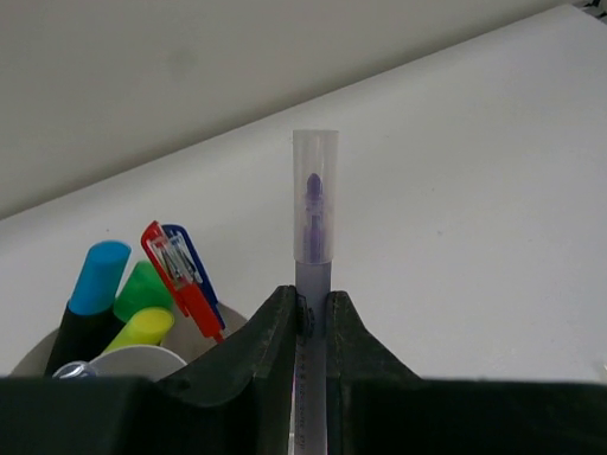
what depth is the spot at pixel (x=173, y=29) at
Use a full sentence.
Answer: The camera sees the spot at pixel (x=173, y=29) at a depth of 383 millimetres.
The spot at pixel (x=489, y=93) vs the spot at pixel (x=531, y=23): is the first one farther from the camera? Write 1 for yes and 0 for no.
Answer: 0
Work out how far the spot at pixel (x=484, y=95) is from the camera's viewpoint. Use a full sentence.
Answer: The range from the camera to the spot at pixel (x=484, y=95) is 537 millimetres.
how much behind the spot at pixel (x=238, y=82) is the spot at pixel (x=398, y=87)
Use a full sentence.
Answer: Taking the spot at pixel (x=238, y=82) as the reference, the spot at pixel (x=398, y=87) is farther away by 82 millimetres.
What's the distance to the spot at pixel (x=535, y=110) from the camera position? Use a full sentence.
Answer: Seen from the camera, the spot at pixel (x=535, y=110) lies at a depth of 523 millimetres.
Distance between the spot at pixel (x=484, y=95) and the spot at pixel (x=398, y=87) please
Use a full sentence.
Answer: Taking depth into account, the spot at pixel (x=484, y=95) and the spot at pixel (x=398, y=87) are 101 millimetres apart.
What's the 3D distance the spot at pixel (x=489, y=93) to the spot at pixel (x=173, y=29)? Use a full sentence.
Answer: Going straight from the spot at pixel (x=489, y=93) to the spot at pixel (x=173, y=29) covers 360 millimetres.
